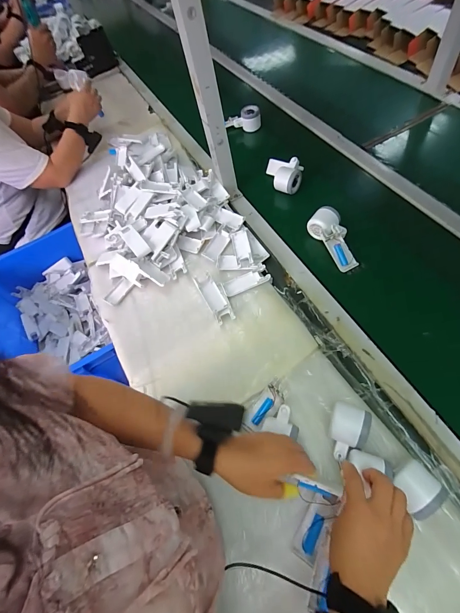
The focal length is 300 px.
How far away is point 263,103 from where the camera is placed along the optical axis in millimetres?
1011

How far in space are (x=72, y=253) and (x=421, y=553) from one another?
1139mm

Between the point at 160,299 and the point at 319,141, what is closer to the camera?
the point at 160,299

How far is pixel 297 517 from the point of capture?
17.25 inches

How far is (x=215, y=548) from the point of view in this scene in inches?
15.03

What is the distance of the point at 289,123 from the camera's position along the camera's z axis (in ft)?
3.052

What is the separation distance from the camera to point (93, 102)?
3.178 ft

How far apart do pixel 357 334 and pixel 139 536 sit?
472 millimetres

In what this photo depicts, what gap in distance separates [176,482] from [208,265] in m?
0.450

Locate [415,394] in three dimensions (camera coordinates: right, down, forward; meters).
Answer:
(0.309, 0.146, 0.491)

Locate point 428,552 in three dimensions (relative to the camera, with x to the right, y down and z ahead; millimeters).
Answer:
(270, 334, 398)

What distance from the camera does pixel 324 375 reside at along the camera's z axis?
0.526 meters

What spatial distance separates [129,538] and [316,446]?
12.99 inches

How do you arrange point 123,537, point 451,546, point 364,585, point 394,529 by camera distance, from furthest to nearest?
point 451,546 > point 394,529 > point 364,585 > point 123,537

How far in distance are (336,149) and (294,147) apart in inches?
5.43

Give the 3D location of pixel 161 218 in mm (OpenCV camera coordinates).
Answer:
(-167, -214, 721)

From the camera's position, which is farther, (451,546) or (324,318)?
(324,318)

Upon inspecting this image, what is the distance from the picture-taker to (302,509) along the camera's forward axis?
44.4cm

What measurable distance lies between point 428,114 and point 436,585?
108.5cm

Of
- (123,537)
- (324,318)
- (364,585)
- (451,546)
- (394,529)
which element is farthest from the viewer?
(324,318)

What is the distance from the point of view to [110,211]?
79.6 centimetres

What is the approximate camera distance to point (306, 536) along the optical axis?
418 millimetres

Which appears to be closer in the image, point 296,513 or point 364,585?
point 364,585
